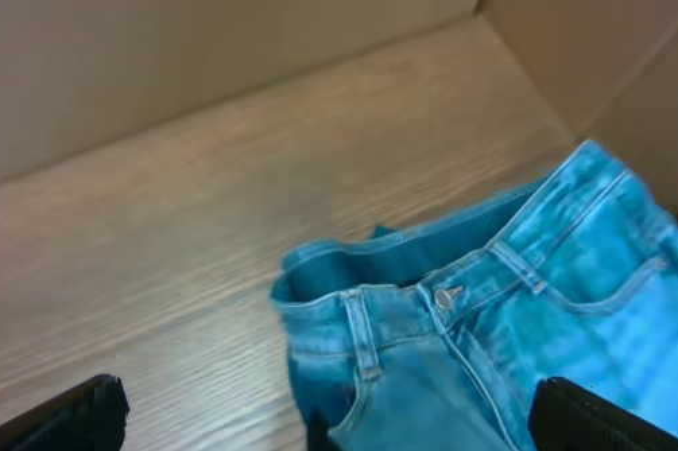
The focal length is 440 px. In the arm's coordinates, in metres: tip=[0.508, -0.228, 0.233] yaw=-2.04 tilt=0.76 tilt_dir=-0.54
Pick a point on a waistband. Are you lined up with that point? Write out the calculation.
Waistband: pixel (380, 291)
Where the gripper would land if lowered straight down: (307, 393)
Gap right in the image ≈ 0.043 m
Gap up in the image ≈ 0.057 m
Image right, in the arm's axes = (cos(yaw), sin(yaw)) = (cos(-2.04), sin(-2.04)) = (-0.452, -0.892)
Image up, in the arm's axes = (-sin(yaw), cos(yaw)) = (0.892, -0.452)
Move = gap right * image right + gap up * image up = 0.043 * (-0.452, -0.892) + 0.057 * (0.892, -0.452) = (0.031, -0.064) m
Target = tip + move = (0.508, -0.228) + (0.031, -0.064) = (0.539, -0.292) m
Distance to move = sqrt(0.031^2 + (-0.064)^2) = 0.071 m
Lined up (within 0.02 m)? 0.071 >= 0.02, so no
